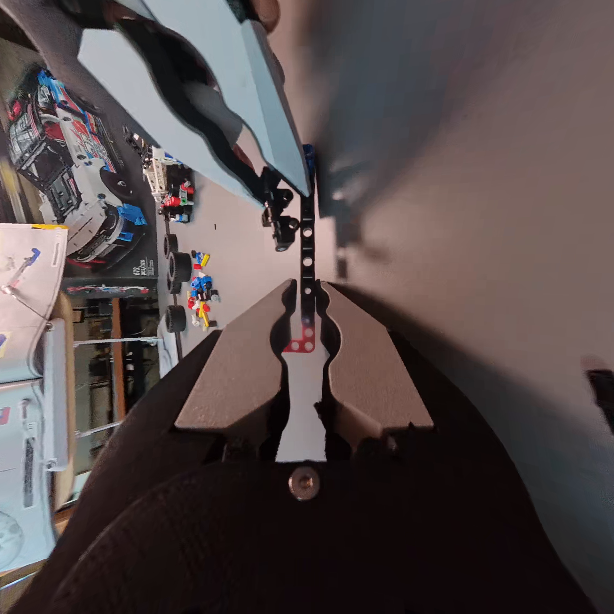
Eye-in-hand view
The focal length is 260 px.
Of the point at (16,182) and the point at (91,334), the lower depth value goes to the point at (16,182).
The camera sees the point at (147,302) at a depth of 1.833 m.
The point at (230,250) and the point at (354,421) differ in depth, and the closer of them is the point at (354,421).
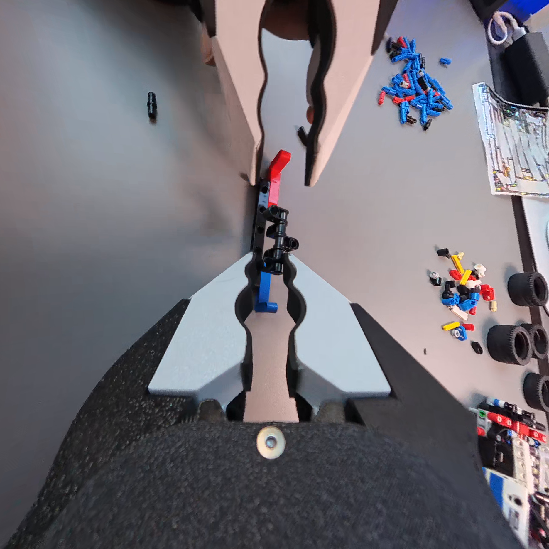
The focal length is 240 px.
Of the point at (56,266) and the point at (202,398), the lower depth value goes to the point at (202,398).
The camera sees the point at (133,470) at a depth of 0.045 m.
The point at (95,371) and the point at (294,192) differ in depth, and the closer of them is the point at (95,371).
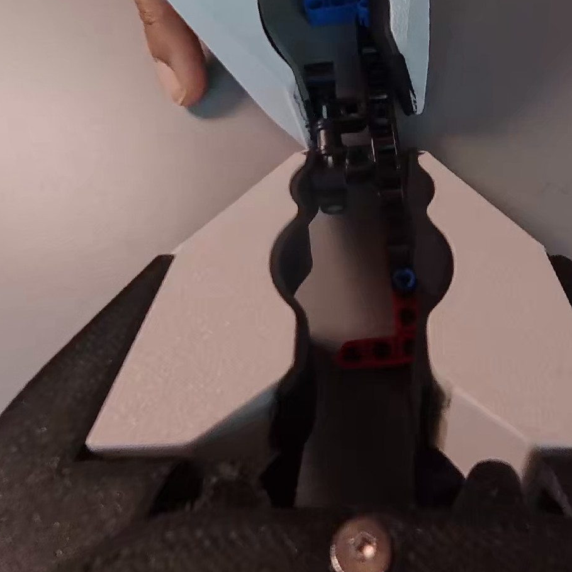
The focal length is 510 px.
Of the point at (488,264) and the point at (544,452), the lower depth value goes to the point at (544,452).
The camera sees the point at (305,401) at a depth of 0.079 m.
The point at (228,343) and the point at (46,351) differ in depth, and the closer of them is the point at (228,343).
